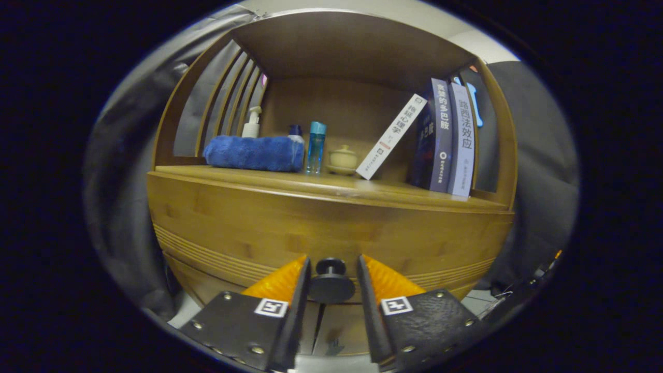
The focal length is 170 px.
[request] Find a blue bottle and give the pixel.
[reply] (315, 146)
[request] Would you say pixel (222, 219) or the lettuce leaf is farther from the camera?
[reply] Not found
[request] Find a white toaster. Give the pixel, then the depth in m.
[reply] No white toaster in this image
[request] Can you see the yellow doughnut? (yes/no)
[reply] No
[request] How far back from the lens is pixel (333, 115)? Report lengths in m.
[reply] 0.464 m
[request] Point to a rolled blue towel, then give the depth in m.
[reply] (253, 153), 0.237 m
